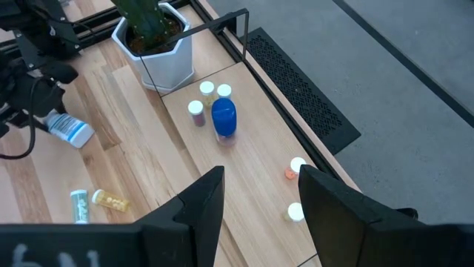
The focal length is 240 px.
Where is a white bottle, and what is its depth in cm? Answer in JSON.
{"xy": [67, 127], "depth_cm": 47.6}
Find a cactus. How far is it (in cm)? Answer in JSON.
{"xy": [142, 12], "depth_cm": 38.8}
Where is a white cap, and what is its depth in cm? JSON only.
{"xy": [195, 107], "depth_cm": 42.8}
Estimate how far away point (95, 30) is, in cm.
61.8
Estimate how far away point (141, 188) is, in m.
0.477
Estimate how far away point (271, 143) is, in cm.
47.1
